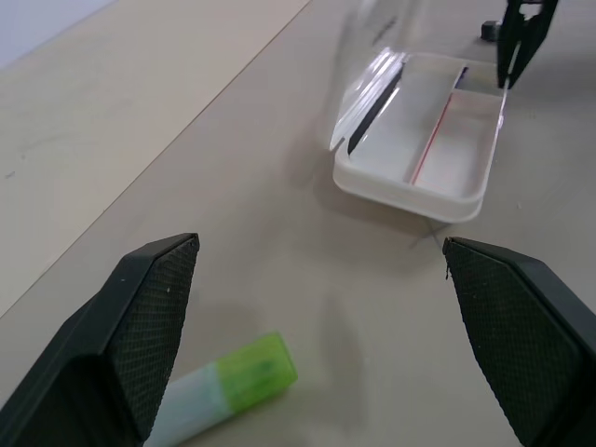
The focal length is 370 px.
**Depth-wise, the spot at pixel x=416, y=124 or the spot at pixel x=316, y=363: which comes first?**
The spot at pixel x=316, y=363 is closer.

**What distance separates the spot at pixel x=116, y=274 from the camera?**
Roughly 0.071 m from the viewpoint.

**Is the camera more than 0.04 m away from the spot at pixel x=489, y=311?**
Yes.

**Checking: how far is the spot at pixel x=316, y=363 from the spot at pixel x=150, y=397?**
roughly 0.127 m

**Give the depth of the spot at pixel x=150, y=397 relative to the camera.**
Its depth is about 0.069 m.

